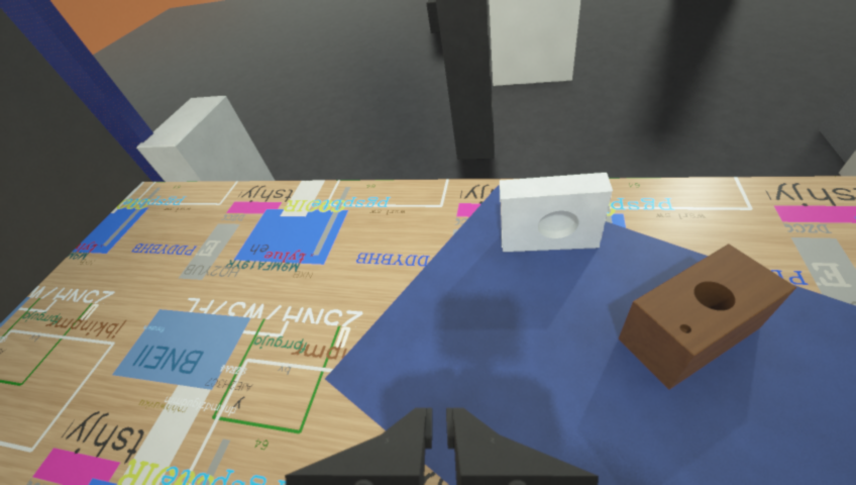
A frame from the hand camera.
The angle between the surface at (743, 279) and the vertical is 90°.
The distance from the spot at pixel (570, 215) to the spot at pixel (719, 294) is 0.11 m.
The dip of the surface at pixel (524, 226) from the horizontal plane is 90°.
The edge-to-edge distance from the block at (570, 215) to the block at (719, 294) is 0.07 m.
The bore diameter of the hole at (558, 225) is 0.03 m.
